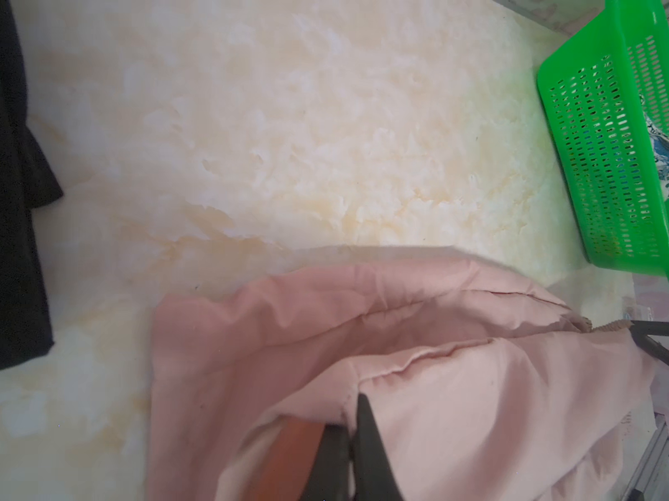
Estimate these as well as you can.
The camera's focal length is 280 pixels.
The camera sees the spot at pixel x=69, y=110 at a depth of 6 in.
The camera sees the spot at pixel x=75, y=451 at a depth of 5 in.
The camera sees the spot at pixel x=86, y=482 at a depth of 5 in.
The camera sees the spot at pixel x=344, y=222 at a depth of 8 in.
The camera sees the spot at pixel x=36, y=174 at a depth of 5 in.
